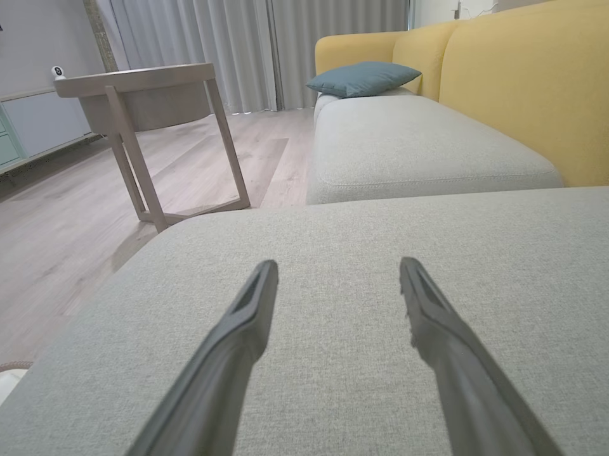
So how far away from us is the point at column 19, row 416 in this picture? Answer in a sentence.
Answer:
The point at column 19, row 416 sits 0.24 m from the camera.
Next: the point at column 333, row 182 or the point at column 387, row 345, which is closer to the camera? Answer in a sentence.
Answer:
Between the point at column 333, row 182 and the point at column 387, row 345, the one more in the foreground is the point at column 387, row 345.
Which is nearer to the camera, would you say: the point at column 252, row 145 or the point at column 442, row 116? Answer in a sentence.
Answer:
In this photo, of the point at column 252, row 145 and the point at column 442, row 116, the one closer to the camera is the point at column 442, row 116.
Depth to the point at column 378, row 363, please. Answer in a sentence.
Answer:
The image puts the point at column 378, row 363 at a depth of 0.22 m.
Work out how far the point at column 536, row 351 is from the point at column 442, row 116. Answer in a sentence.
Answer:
The point at column 536, row 351 and the point at column 442, row 116 sit about 0.96 m from each other.
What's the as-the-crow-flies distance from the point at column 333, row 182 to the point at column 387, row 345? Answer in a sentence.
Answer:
The estimated distance from the point at column 387, row 345 to the point at column 333, row 182 is 0.48 m.
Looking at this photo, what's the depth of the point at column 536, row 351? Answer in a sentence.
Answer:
Judging by eye, the point at column 536, row 351 is 0.21 m from the camera.
